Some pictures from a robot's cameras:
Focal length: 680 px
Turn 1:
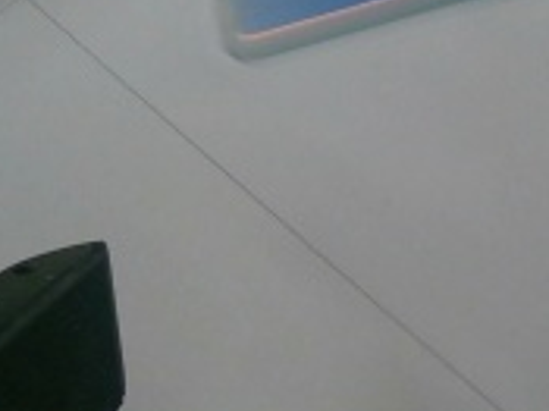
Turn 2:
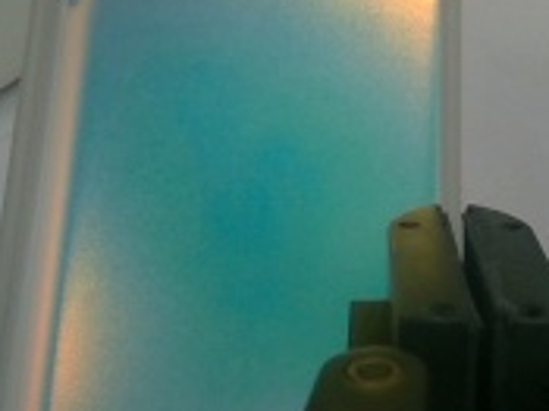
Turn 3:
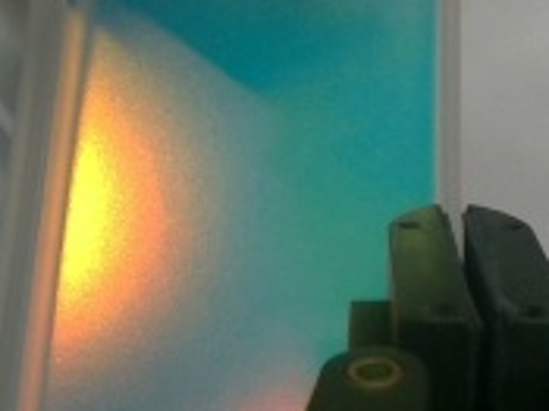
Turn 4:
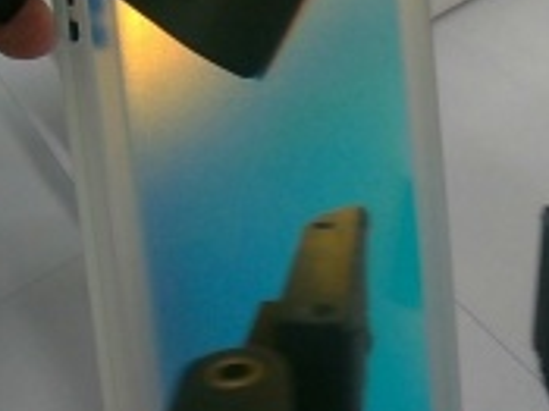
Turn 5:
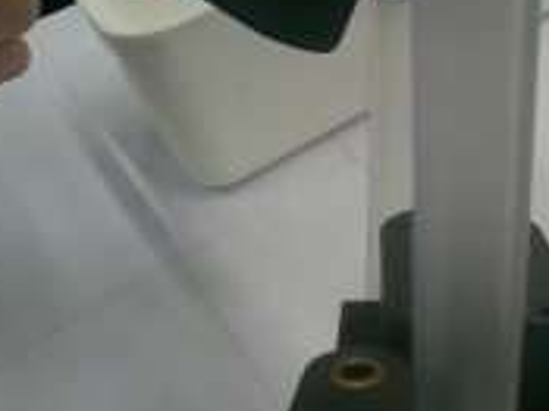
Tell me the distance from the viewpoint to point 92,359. Around 287 millimetres.
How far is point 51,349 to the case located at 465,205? Around 260 millimetres.
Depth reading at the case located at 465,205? Around 67 millimetres.
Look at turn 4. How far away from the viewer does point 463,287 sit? Around 258 millimetres.
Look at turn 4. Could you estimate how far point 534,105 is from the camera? Around 313 millimetres.
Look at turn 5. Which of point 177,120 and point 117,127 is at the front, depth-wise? Point 177,120.
